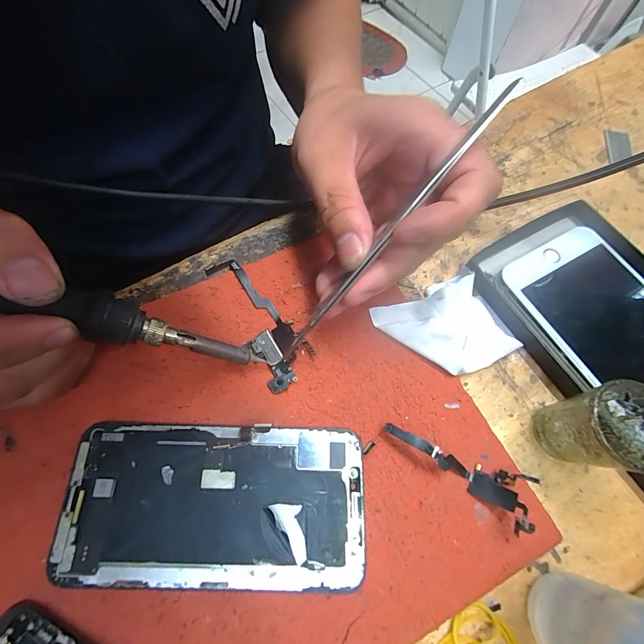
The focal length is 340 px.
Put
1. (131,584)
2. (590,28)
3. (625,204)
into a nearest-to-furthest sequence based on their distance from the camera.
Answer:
1. (131,584)
2. (625,204)
3. (590,28)

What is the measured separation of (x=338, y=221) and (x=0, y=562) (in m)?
0.22

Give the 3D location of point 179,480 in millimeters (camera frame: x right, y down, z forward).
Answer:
(-69, 77, 163)

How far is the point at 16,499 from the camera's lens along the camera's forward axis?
0.16m

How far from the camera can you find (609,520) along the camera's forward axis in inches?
6.65

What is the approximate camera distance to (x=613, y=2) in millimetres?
1199

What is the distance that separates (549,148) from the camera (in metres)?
0.27

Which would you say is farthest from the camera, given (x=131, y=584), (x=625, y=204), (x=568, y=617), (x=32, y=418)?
(x=625, y=204)

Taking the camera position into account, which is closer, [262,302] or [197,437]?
[197,437]

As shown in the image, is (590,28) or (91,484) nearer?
(91,484)

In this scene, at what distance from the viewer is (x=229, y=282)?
0.678 feet

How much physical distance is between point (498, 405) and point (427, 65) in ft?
5.66

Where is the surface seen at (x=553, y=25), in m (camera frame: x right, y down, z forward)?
(0.861, -1.110, 1.267)

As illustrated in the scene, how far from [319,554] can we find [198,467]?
69 mm

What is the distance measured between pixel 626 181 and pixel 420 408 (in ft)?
0.78

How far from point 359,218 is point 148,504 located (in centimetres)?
16.7

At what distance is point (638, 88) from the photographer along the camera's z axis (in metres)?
0.29

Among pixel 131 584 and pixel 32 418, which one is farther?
pixel 32 418

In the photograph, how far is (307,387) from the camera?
18.6cm

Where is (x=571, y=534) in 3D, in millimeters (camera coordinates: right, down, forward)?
(119, 102, 167)

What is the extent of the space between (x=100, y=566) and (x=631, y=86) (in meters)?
0.50

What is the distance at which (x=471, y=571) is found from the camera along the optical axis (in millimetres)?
157

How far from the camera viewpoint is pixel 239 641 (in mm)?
143
